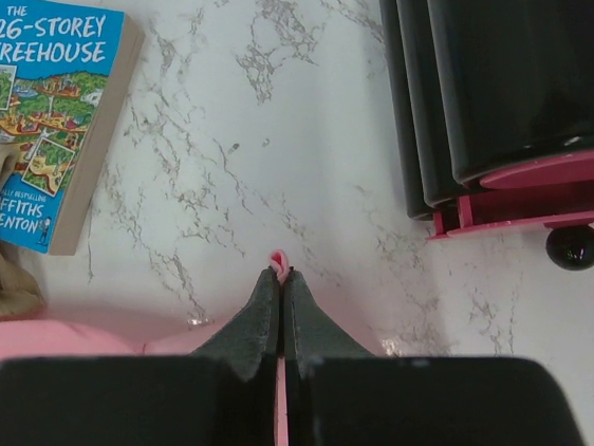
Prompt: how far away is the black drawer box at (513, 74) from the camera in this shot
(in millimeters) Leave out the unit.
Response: 137

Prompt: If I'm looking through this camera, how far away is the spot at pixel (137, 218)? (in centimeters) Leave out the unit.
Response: 33.1

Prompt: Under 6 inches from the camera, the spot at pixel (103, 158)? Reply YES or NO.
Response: NO

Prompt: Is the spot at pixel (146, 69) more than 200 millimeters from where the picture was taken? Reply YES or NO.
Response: YES

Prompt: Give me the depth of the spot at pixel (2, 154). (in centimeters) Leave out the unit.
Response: 30.2

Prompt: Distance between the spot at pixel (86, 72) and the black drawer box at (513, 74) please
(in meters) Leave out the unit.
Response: 0.309

